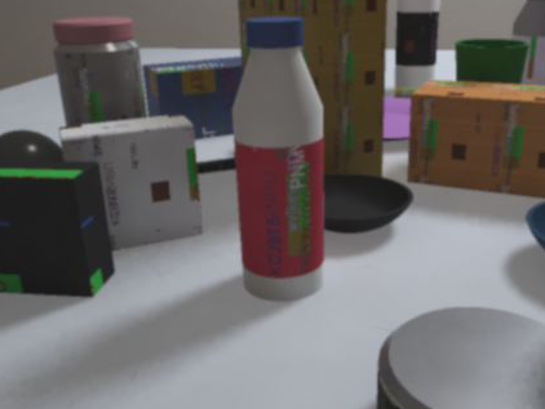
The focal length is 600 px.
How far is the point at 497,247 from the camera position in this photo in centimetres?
39.4

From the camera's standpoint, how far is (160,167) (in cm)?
40.5

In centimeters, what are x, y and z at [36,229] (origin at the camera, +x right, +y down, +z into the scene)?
(-13.2, 1.4, 34.5)

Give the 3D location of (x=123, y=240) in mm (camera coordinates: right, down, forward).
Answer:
(-101, 24, 414)

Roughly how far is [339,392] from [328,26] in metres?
0.28

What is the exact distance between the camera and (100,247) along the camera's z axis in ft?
1.19

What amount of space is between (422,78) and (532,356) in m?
0.68

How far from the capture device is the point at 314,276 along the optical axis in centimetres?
34.5

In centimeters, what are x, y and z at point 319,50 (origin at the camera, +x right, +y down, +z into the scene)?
(3.5, -11.4, 44.1)

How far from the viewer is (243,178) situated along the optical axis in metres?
0.33

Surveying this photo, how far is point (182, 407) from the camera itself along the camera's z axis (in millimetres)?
265

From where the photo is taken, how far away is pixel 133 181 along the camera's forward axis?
0.40 metres

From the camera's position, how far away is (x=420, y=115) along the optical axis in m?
0.49

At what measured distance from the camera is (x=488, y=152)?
0.48 metres
